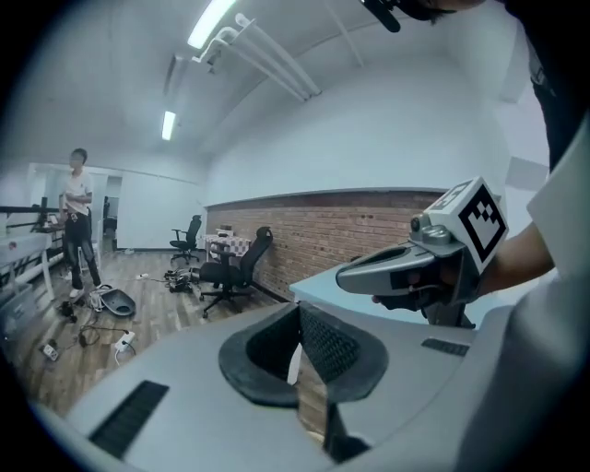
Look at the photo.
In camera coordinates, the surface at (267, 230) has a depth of 69.3 in.
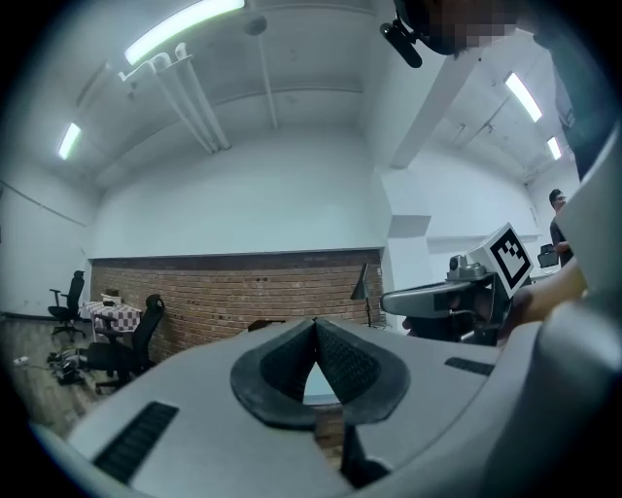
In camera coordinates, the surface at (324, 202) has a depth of 51.9 in.
